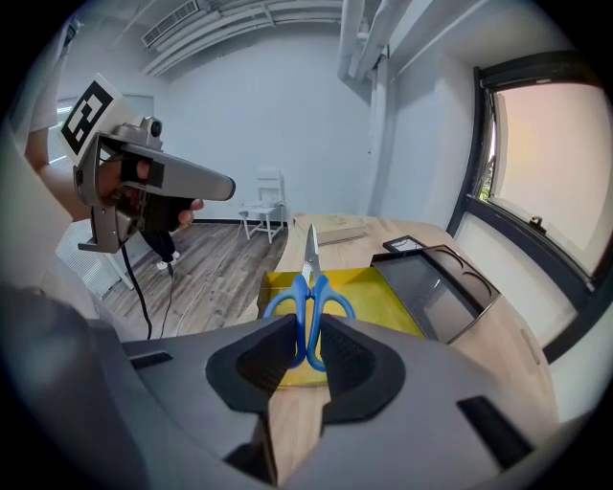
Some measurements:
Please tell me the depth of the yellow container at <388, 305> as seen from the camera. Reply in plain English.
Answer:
The range from the camera to the yellow container at <388, 305> is 25.7 centimetres.
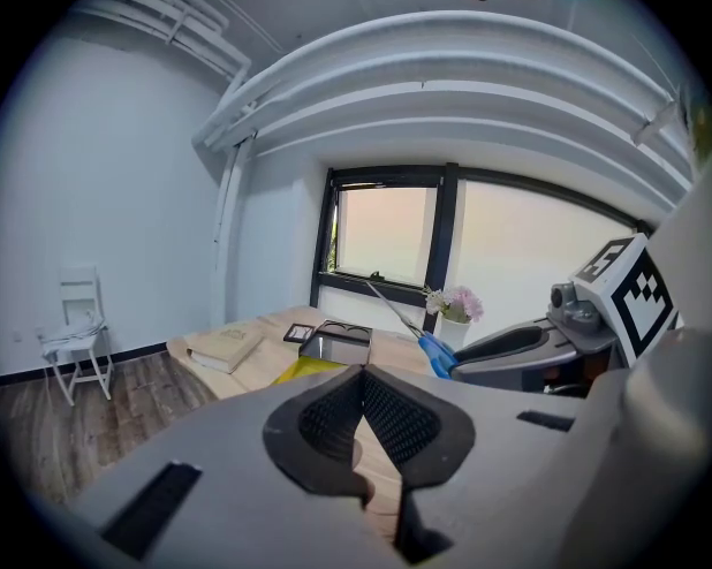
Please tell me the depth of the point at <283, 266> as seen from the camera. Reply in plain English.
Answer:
The range from the camera to the point at <283, 266> is 120.2 centimetres.
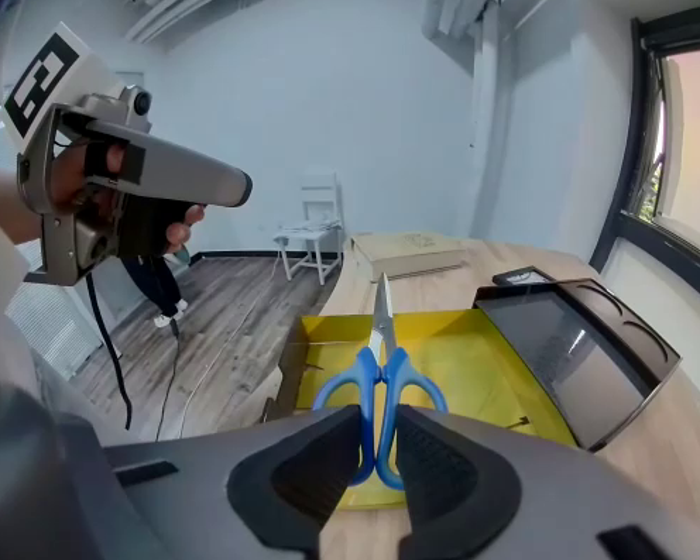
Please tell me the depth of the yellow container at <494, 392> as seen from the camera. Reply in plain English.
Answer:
The range from the camera to the yellow container at <494, 392> is 18.0 centimetres.
